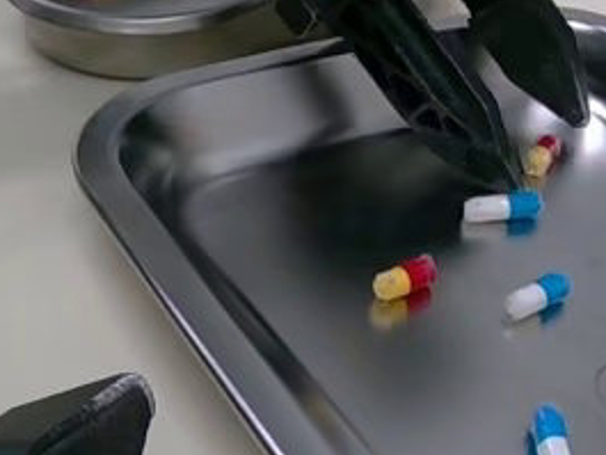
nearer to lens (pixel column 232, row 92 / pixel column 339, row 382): pixel column 339, row 382
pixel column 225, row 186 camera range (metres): 0.274
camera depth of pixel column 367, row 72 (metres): 0.294
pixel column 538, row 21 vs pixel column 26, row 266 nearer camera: pixel column 26, row 266
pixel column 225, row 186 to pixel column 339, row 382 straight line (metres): 0.086
